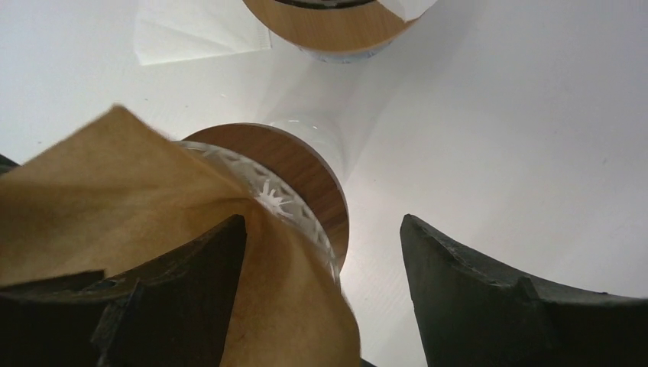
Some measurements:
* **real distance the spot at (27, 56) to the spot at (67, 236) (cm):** 29.3
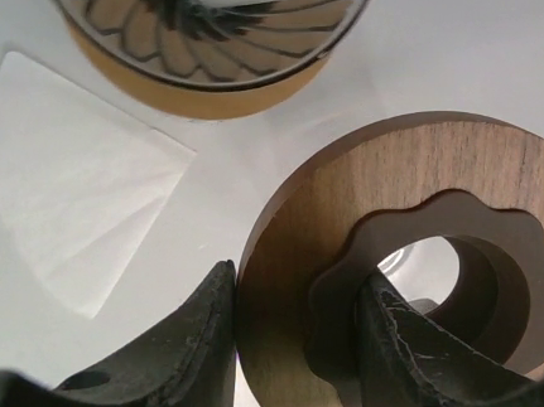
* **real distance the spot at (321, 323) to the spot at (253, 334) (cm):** 1.7
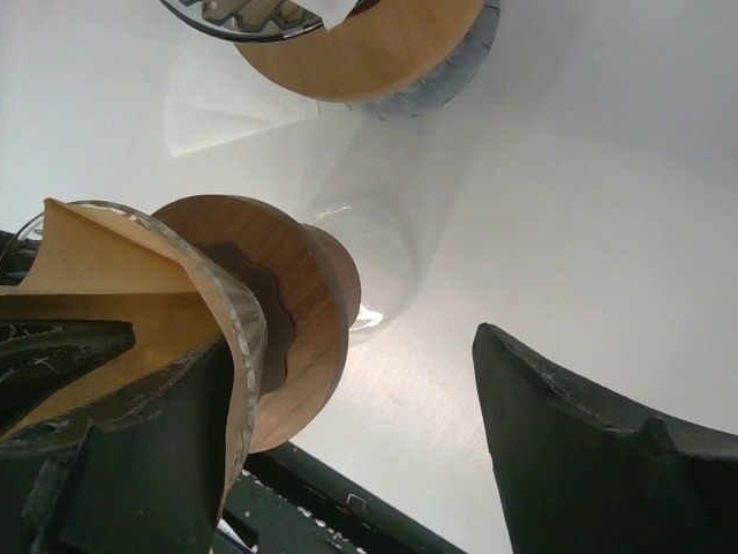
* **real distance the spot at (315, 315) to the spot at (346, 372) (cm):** 17.0
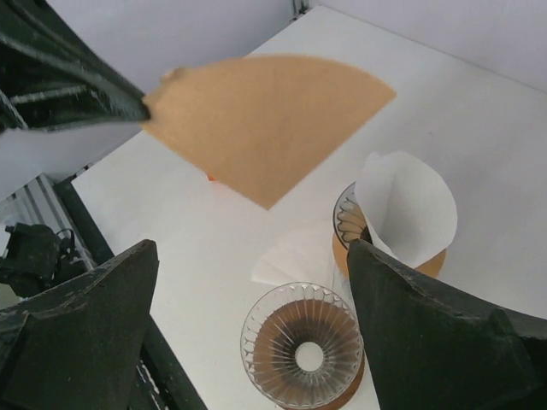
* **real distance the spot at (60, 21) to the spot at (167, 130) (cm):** 8.3
